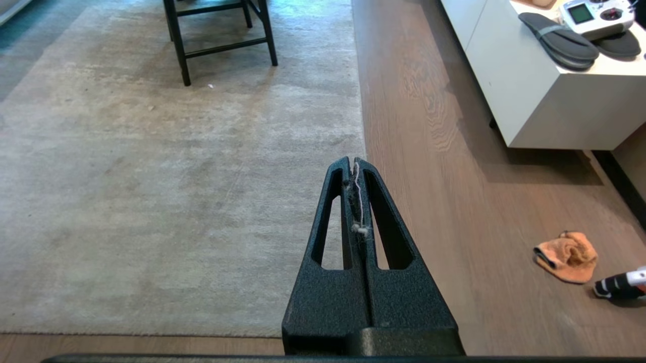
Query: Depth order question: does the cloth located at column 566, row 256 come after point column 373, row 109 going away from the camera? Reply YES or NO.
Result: NO
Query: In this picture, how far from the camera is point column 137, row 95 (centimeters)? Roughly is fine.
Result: Around 136 centimeters.
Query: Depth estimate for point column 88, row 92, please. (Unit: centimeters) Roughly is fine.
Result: It's 136 centimeters away.
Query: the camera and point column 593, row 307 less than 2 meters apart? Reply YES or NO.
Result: YES
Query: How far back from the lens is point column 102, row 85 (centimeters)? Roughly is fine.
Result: Maybe 138 centimeters.
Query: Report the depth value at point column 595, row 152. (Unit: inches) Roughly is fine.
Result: 50 inches from the camera.
